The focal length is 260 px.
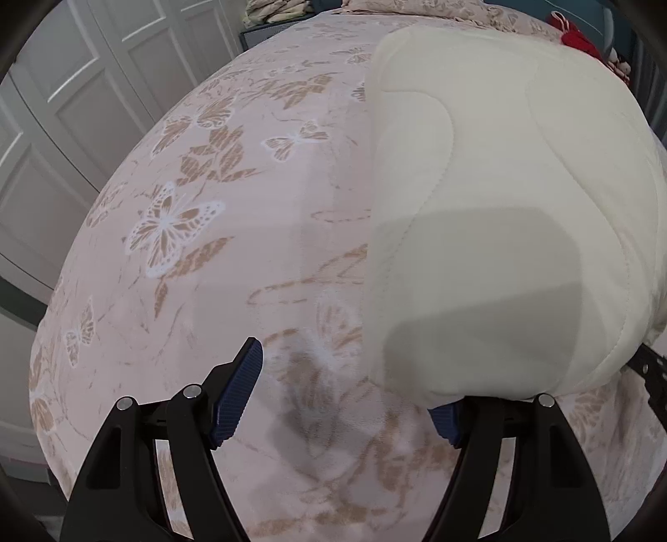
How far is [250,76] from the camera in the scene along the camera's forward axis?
13.87 inches

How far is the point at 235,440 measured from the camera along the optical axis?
11.8 centimetres

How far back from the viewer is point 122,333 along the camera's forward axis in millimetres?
157

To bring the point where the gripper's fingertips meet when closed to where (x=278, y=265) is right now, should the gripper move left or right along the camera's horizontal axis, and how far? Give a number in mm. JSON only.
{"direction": "left", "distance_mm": 36}

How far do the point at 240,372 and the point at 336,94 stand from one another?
31.6 centimetres

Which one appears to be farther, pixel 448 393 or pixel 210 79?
pixel 210 79

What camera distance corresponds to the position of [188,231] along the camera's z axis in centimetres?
19.3

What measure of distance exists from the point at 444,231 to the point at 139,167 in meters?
0.392

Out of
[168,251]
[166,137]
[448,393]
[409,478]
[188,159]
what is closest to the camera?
[448,393]

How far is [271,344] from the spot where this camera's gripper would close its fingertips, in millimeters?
39

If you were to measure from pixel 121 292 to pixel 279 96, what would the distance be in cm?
30.4

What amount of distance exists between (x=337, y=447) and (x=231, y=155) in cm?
26.7

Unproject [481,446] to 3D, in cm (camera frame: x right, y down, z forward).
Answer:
(3.9, 4.6, 4.7)

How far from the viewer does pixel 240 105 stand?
0.290 metres

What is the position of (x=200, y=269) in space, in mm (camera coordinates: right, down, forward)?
(-99, -1, 174)

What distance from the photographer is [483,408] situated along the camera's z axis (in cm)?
6.2

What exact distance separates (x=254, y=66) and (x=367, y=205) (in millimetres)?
462

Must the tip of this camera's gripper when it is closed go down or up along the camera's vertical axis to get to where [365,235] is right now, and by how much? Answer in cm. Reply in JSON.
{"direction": "up", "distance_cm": 5.8}

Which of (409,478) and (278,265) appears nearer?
(409,478)

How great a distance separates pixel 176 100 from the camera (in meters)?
0.838

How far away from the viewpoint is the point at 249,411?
126mm

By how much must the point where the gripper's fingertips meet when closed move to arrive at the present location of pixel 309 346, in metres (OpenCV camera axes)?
(-0.013, 0.008, 0.010)

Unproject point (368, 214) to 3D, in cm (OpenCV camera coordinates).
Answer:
(2.5, -4.0, 17.7)

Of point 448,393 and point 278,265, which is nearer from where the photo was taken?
point 448,393

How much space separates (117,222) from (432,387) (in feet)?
1.112

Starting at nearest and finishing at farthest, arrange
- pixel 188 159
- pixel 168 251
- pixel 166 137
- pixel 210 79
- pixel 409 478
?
1. pixel 409 478
2. pixel 168 251
3. pixel 188 159
4. pixel 166 137
5. pixel 210 79

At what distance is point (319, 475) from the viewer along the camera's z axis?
10.5 centimetres
